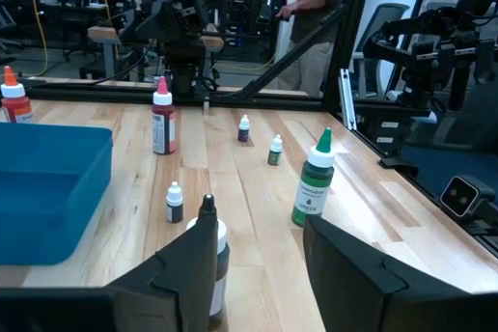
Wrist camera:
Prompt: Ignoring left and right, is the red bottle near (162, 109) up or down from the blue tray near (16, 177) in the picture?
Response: Up

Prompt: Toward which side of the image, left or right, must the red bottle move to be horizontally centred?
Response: Right

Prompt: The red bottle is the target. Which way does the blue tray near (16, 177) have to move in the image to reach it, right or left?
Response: Right

